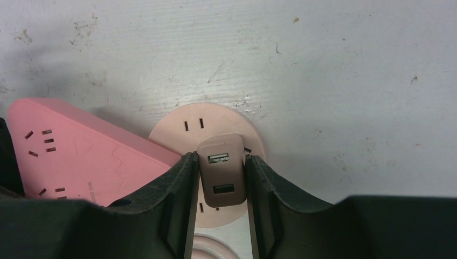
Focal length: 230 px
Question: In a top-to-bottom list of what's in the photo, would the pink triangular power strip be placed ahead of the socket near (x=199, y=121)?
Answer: No.

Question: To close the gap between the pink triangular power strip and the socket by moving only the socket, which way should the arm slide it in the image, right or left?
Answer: Left.

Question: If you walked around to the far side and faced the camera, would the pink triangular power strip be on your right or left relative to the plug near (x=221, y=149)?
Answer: Right.

